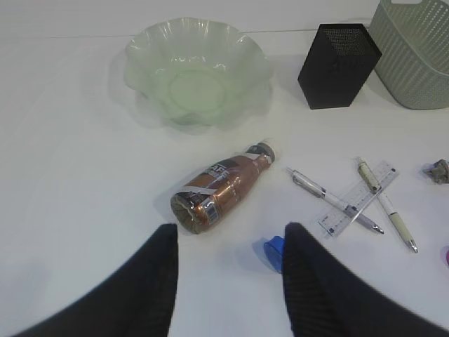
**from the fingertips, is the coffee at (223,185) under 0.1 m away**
no

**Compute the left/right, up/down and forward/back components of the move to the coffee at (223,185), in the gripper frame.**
left by 0.006 m, down by 0.100 m, forward by 0.256 m

